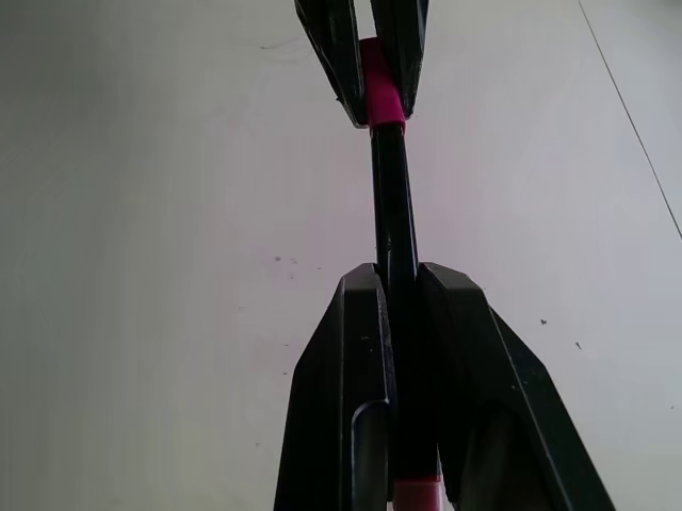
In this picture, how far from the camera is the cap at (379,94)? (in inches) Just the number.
4
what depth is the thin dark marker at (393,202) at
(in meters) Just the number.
0.10
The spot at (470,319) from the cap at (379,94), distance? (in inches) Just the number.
3
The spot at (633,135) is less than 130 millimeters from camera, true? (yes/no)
no
